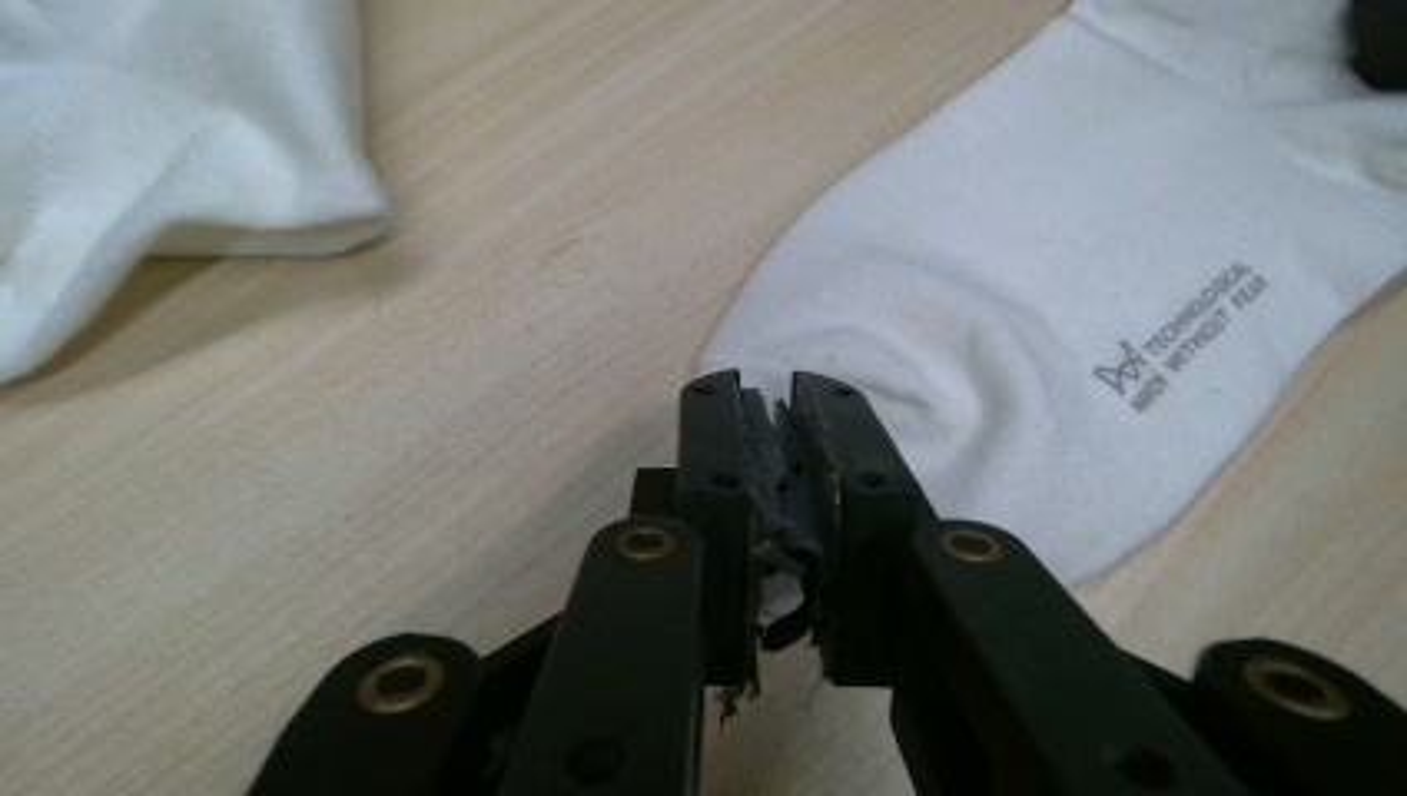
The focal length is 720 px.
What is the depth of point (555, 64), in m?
0.142
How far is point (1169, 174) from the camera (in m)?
0.144
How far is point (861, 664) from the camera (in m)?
0.074
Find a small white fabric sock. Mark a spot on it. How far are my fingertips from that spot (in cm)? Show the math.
Where the fingertips would meet: at (765, 446), depth ≈ 11.4 cm
Small white fabric sock: at (1073, 276), depth ≈ 13.1 cm
Ahead = object depth − fingertip depth = 13.1 − 11.4 = 1.7 cm
Right of the fingertips ≈ 5.8 cm
Down from the fingertips ≈ -3.0 cm
Distance = √(ahead² + right² + down²) = √(1.7² + 5.8² + (-3.0)²) = 6.7 cm
